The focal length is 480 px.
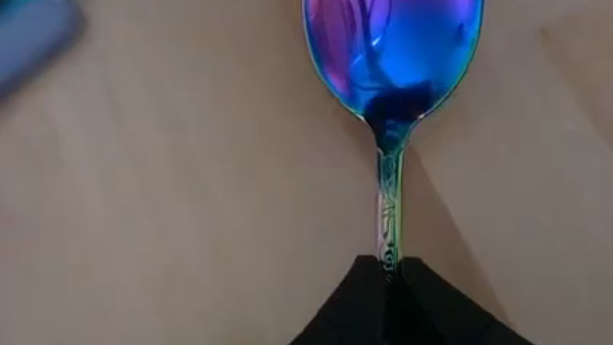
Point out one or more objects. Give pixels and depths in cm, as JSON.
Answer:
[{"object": "iridescent purple-blue metal spoon", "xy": [392, 22], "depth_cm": 10.8}]

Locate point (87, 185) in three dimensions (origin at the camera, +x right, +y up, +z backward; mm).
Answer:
(-66, -4, -151)

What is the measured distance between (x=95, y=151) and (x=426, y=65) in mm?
104

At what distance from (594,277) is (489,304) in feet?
0.09

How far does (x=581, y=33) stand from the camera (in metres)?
0.13

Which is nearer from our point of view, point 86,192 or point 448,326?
point 448,326

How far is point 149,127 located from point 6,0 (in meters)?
0.07

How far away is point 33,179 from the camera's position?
0.509 feet

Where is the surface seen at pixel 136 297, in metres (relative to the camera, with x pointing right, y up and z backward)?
(-0.048, -0.035, -0.138)

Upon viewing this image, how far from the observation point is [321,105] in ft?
0.47

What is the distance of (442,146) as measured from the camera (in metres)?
0.13

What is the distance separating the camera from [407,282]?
0.289 feet

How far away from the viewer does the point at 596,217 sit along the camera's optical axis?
0.12 meters

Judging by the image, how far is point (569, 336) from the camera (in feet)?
0.36

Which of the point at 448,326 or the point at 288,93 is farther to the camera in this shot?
the point at 288,93

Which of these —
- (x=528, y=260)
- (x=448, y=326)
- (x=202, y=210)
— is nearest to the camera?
(x=448, y=326)

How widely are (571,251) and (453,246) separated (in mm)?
30

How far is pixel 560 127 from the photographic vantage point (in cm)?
12.6
